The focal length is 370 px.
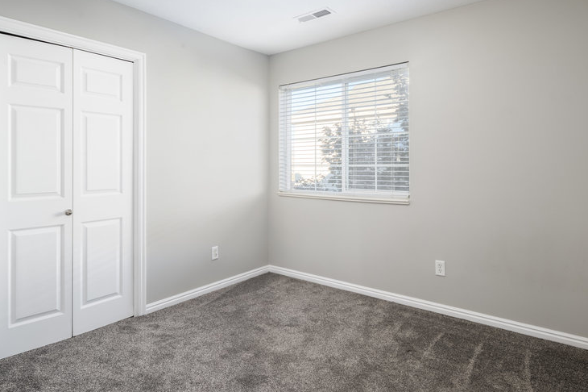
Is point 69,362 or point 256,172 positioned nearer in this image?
point 69,362

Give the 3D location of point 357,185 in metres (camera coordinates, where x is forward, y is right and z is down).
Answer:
(3.72, 0.63, -0.11)

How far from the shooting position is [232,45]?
385 cm

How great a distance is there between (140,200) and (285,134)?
1.80m

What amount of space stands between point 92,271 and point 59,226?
437 mm

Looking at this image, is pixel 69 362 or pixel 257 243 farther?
pixel 257 243

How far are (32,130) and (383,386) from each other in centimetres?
277

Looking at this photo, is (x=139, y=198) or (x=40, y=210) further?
(x=139, y=198)

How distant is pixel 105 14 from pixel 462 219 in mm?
3260

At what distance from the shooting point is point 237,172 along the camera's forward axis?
4.01m

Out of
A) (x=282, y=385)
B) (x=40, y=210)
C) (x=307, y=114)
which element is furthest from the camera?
(x=307, y=114)

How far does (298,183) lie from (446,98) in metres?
1.82

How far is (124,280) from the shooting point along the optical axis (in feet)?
10.3

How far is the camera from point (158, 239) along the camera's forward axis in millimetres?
3313

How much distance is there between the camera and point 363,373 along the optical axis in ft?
7.63

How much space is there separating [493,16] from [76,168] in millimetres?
3365

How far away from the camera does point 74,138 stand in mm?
2751

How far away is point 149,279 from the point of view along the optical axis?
10.7 ft

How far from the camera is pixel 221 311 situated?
3.28 metres

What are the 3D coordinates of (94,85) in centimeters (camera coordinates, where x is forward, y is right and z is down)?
(283, -153, -85)

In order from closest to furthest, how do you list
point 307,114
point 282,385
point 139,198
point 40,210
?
point 282,385
point 40,210
point 139,198
point 307,114

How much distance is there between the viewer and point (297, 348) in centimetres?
264

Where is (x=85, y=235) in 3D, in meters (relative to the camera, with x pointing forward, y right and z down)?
(2.89, -1.58, 0.29)
